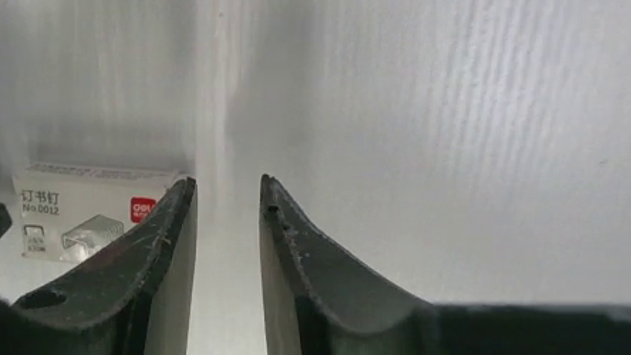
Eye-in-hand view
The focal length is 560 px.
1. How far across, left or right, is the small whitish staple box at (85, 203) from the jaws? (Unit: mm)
47mm left
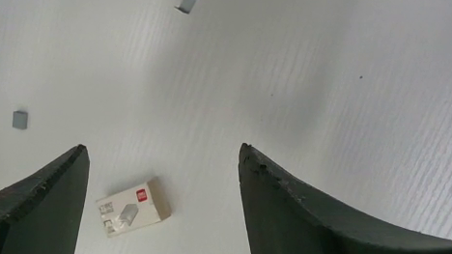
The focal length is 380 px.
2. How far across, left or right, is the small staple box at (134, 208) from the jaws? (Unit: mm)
24mm left
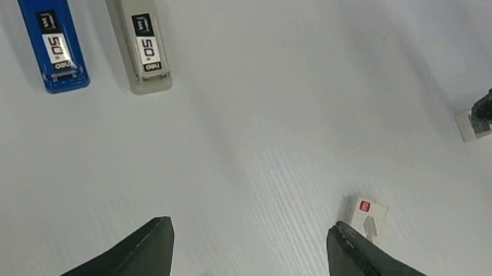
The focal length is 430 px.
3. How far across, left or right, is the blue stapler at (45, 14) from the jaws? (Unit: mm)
138mm left
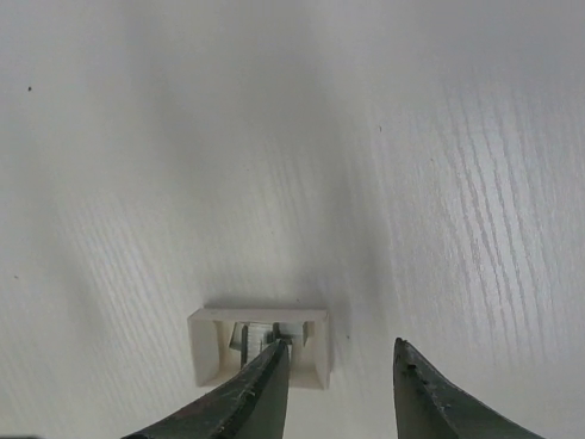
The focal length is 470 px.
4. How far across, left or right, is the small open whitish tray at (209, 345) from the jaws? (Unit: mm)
55mm left
